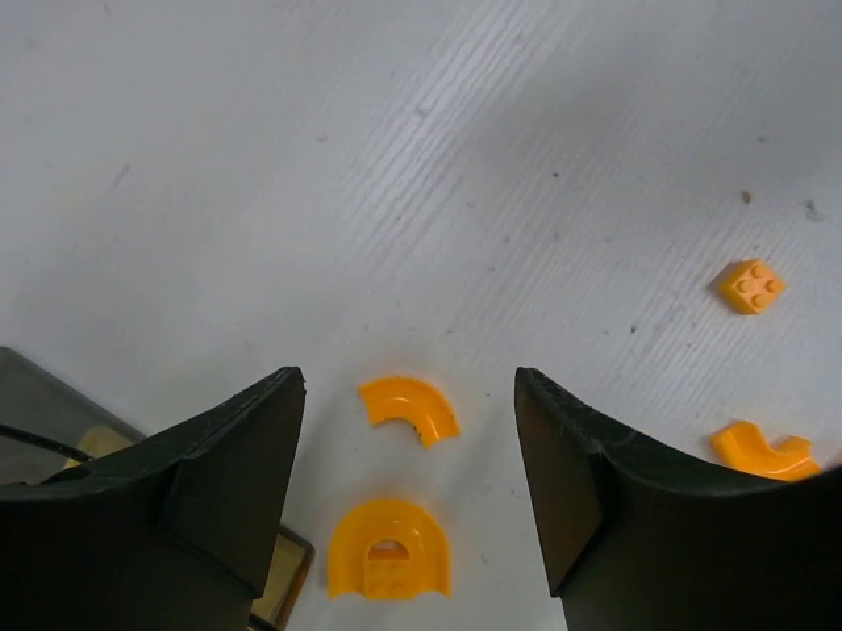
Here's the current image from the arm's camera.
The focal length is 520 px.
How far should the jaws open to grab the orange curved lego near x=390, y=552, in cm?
~4.6cm.

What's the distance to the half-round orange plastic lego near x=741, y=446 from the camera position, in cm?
~20.1cm.

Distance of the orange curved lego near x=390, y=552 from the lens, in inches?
~7.9in.

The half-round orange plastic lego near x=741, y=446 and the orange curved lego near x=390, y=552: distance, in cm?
~14.5cm.

